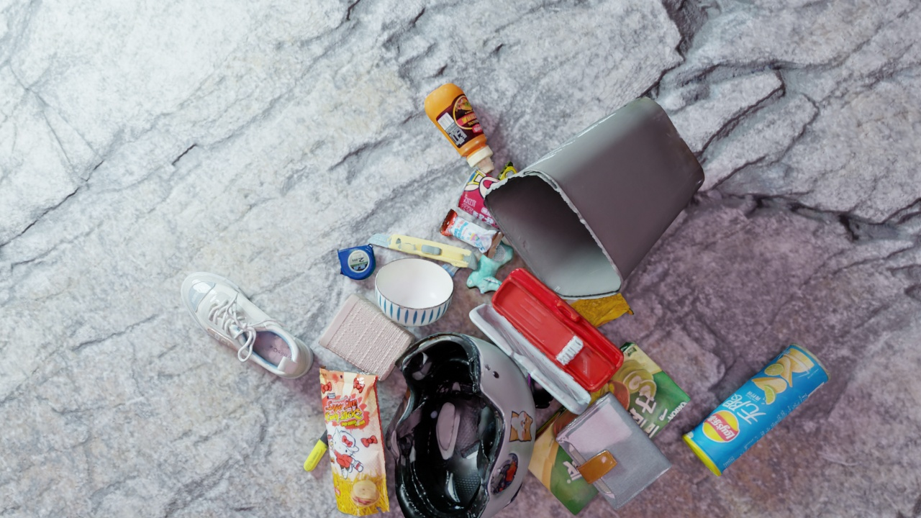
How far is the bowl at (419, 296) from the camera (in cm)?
98.5
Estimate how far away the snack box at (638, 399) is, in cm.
95.9
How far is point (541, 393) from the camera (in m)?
0.95
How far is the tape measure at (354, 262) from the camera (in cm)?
102.8
